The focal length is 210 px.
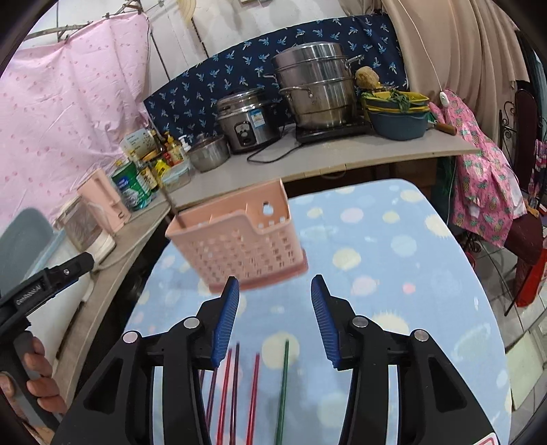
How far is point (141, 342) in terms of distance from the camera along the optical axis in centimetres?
6.1

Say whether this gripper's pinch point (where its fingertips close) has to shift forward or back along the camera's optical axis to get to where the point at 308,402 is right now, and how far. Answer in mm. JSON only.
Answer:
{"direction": "forward", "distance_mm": 54}

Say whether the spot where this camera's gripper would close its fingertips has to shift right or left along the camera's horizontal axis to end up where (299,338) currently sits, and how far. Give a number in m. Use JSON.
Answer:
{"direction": "right", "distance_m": 0.032}

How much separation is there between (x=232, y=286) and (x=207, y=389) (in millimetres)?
236

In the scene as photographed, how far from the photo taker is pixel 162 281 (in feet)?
1.451

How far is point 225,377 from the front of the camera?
0.234 metres

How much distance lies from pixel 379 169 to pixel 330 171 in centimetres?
22.1

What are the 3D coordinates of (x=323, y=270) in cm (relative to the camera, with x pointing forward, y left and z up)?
(32.9, -7.8, -6.5)

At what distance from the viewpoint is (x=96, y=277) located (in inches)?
17.41

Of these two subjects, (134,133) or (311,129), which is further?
(134,133)

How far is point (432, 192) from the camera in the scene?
67.8cm

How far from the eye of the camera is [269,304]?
1.030 feet

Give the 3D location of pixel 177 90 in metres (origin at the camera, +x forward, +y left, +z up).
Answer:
(0.899, 0.540, 0.777)

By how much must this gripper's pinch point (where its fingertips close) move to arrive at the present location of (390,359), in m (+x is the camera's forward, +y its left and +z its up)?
(-0.068, -0.043, -0.013)

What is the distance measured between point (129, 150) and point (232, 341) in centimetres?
112.1

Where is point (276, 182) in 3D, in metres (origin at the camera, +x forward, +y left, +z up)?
(0.302, -0.001, 0.069)

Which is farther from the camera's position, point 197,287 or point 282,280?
point 197,287

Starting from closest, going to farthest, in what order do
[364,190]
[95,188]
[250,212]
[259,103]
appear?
[250,212] → [364,190] → [95,188] → [259,103]

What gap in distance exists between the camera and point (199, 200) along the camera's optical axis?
643mm

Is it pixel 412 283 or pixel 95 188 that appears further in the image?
pixel 95 188

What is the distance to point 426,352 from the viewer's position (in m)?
0.052

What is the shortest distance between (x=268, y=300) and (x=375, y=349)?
0.898 feet

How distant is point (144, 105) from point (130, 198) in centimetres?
67.6

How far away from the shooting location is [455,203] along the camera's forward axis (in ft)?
1.945

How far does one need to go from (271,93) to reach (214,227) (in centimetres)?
93.9

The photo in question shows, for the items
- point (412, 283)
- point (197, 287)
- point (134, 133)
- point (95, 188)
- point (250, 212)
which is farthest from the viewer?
point (134, 133)

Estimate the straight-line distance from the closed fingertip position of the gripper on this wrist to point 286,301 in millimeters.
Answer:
193
